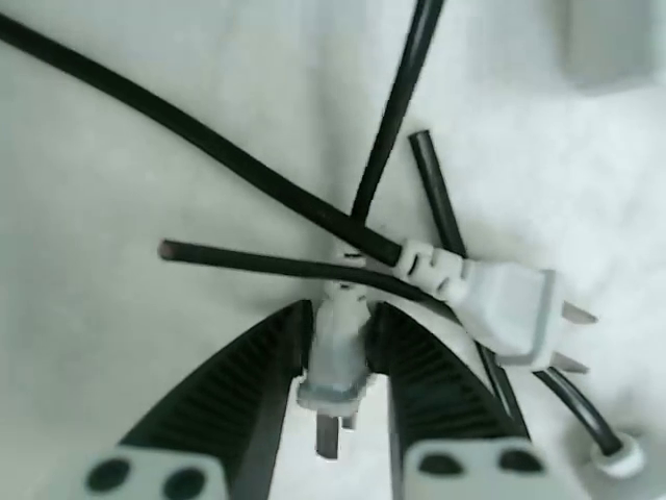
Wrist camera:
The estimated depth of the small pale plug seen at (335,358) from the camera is 4.4 inches.
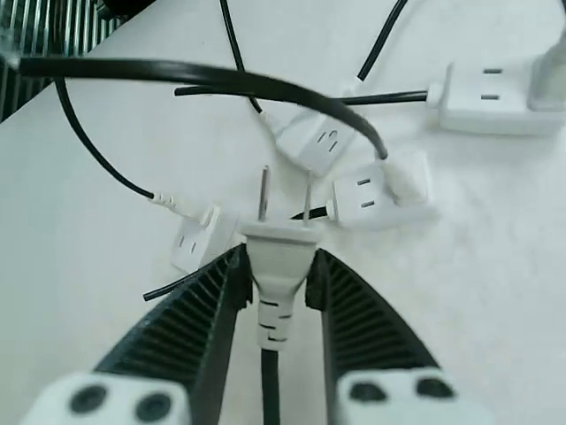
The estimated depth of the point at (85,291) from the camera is 14.0 inches.
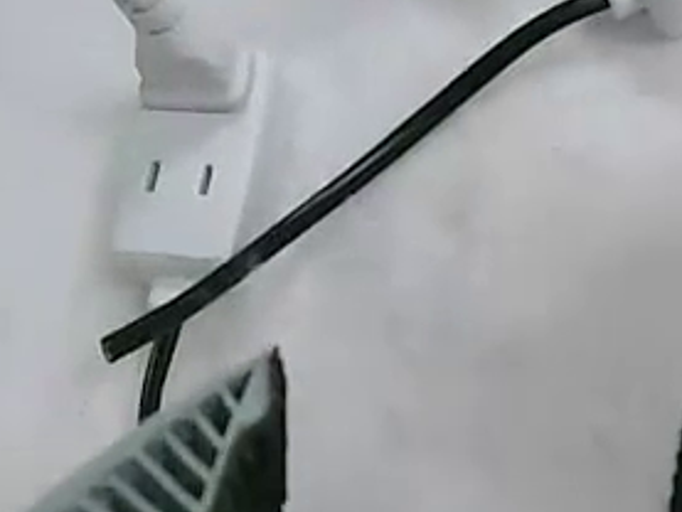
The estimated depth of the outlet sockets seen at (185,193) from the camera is 8.0 inches.
